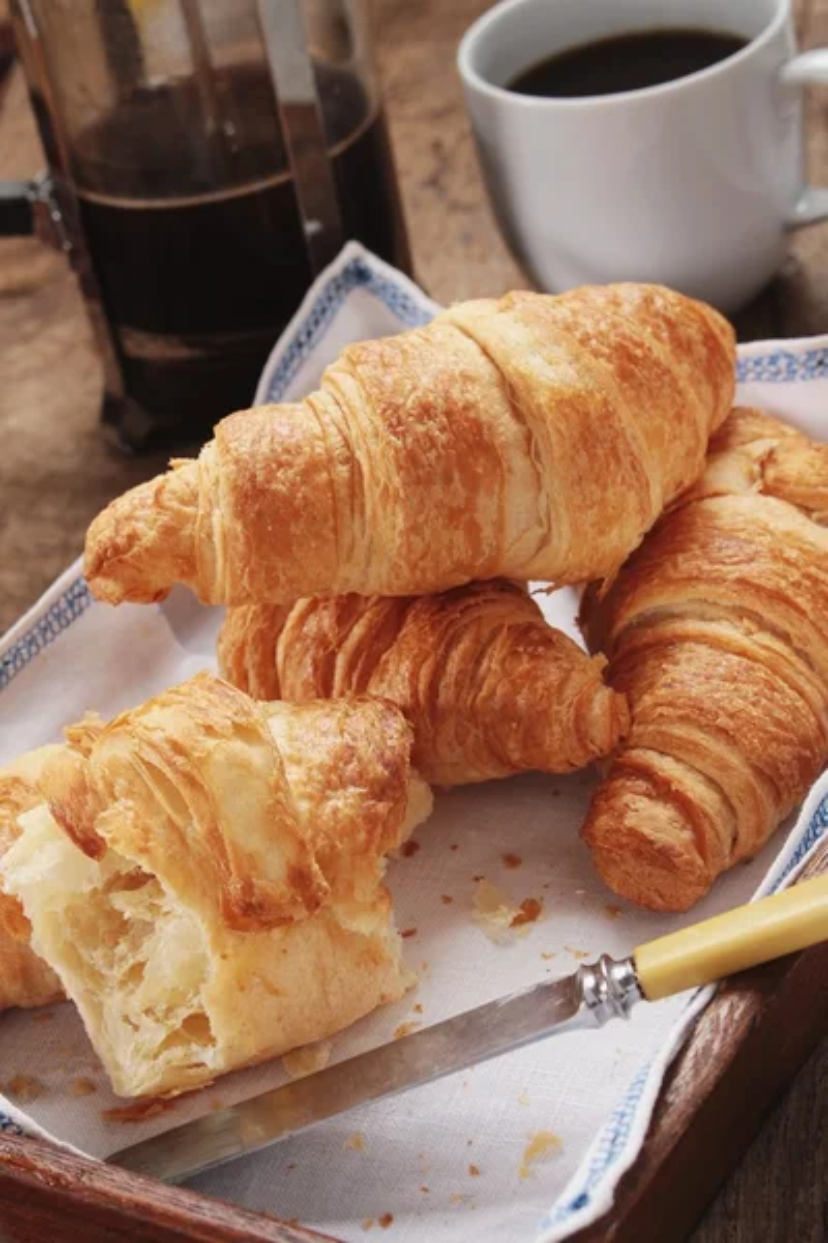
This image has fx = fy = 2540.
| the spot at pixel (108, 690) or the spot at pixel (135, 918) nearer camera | The spot at pixel (135, 918). |
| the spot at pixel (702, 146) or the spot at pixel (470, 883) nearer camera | The spot at pixel (470, 883). |
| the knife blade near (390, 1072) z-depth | 48.2 centimeters. |
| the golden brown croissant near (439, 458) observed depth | 52.5 centimeters. |
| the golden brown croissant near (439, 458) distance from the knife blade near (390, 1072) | 12.7 centimeters. |
